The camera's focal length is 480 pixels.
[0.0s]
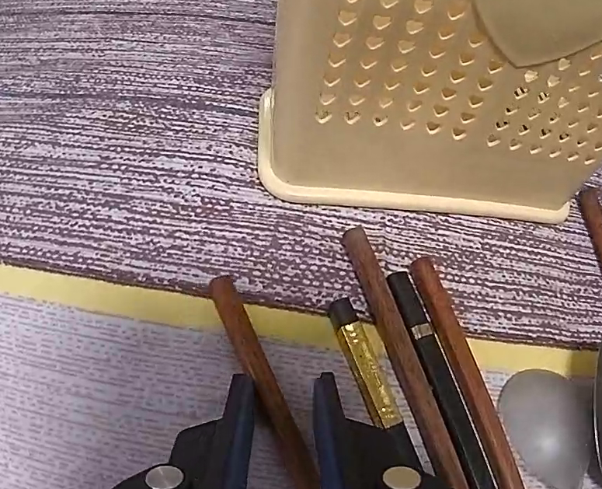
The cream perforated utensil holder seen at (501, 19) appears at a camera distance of 0.104 metres.
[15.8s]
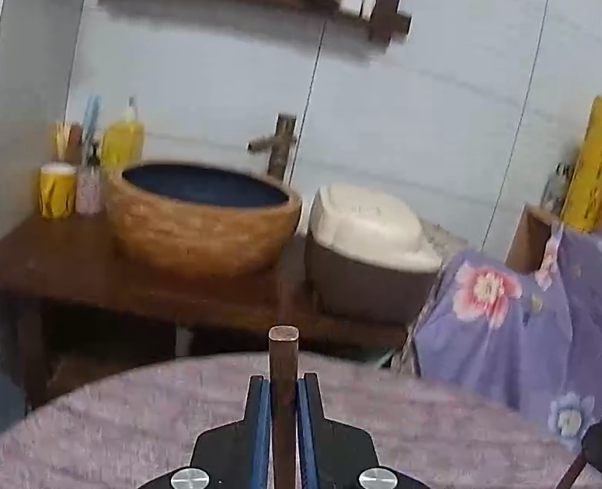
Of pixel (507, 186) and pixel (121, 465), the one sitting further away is pixel (507, 186).
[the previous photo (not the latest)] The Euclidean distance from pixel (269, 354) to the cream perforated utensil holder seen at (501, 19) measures 0.111 metres.
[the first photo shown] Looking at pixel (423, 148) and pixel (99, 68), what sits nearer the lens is pixel (423, 148).
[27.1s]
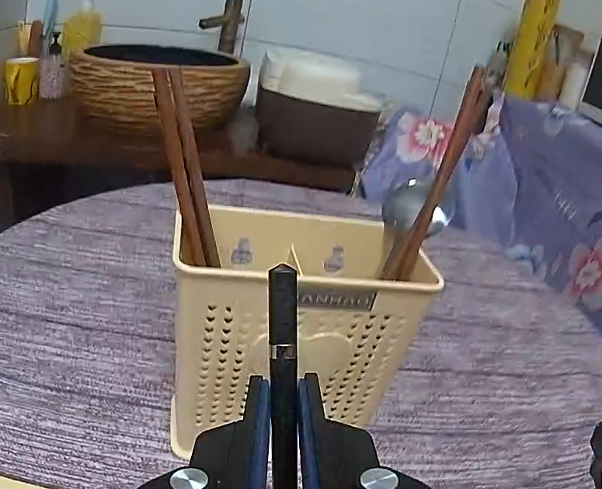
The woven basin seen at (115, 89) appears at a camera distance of 0.774 metres.
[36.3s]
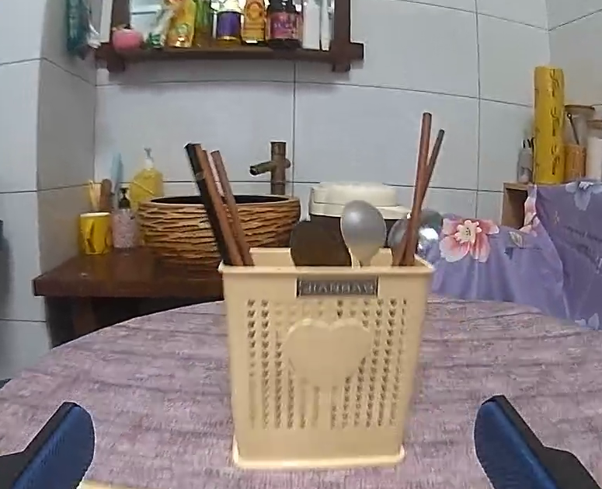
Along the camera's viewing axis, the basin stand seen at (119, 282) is 0.908 metres out.
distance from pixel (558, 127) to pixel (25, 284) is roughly 1.458 metres
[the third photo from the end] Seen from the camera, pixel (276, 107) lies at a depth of 1.120 metres.
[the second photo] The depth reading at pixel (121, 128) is 1.019 metres.
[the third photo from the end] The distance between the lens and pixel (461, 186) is 1.253 metres.
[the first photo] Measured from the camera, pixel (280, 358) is 0.134 metres away.
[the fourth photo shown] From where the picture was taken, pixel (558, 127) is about 1.214 metres away.
